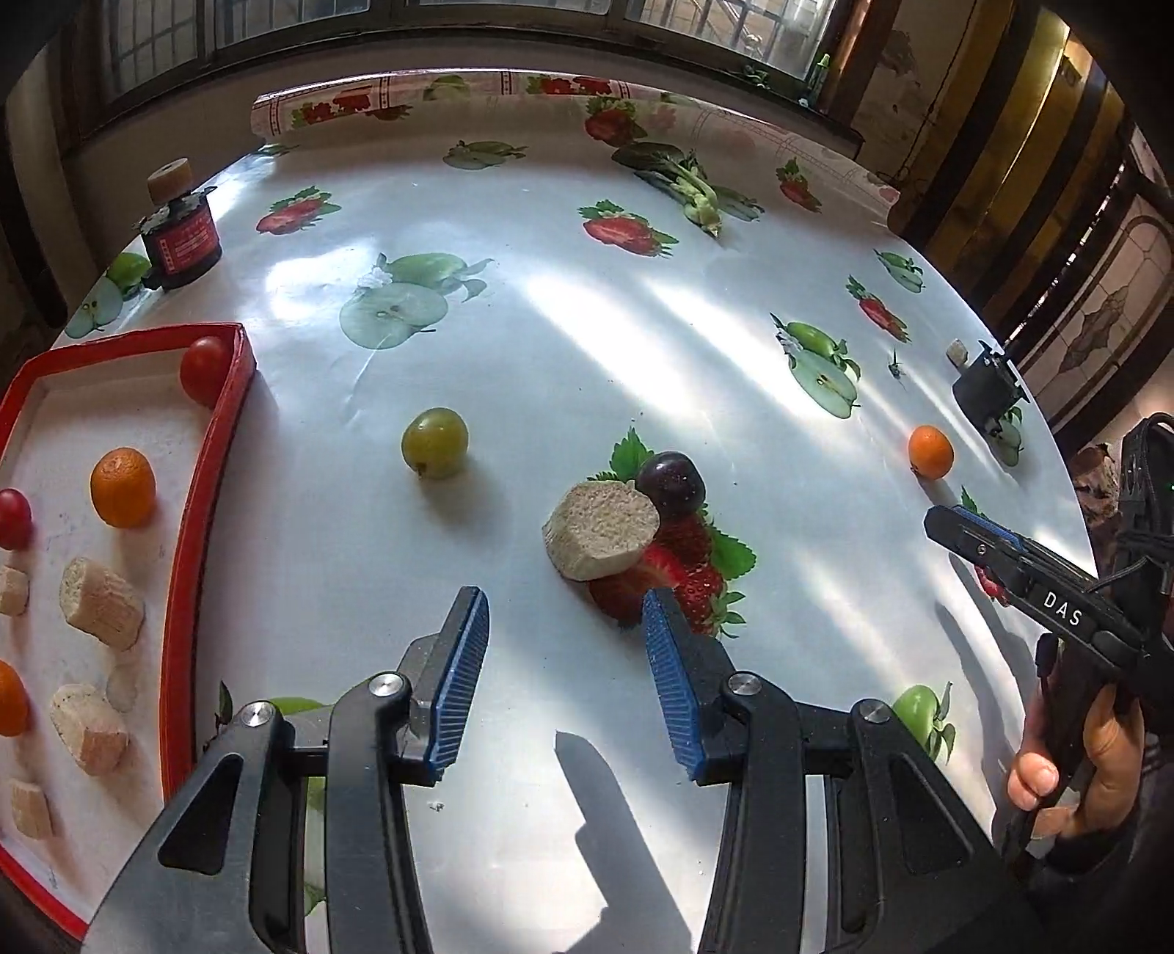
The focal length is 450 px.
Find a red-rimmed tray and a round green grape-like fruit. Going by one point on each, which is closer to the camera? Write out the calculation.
Red-rimmed tray: at (199, 499), depth: about 13.0 cm
Round green grape-like fruit: at (434, 444), depth: about 16.3 cm
Comparison: 13.0 < 16.3
Closer to the camera: red-rimmed tray
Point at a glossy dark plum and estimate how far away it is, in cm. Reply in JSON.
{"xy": [671, 476], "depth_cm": 17.0}
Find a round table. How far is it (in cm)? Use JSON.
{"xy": [587, 353], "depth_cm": 22.8}
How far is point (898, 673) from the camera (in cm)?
16.3
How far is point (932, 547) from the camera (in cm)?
20.6
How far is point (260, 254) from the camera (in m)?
0.243
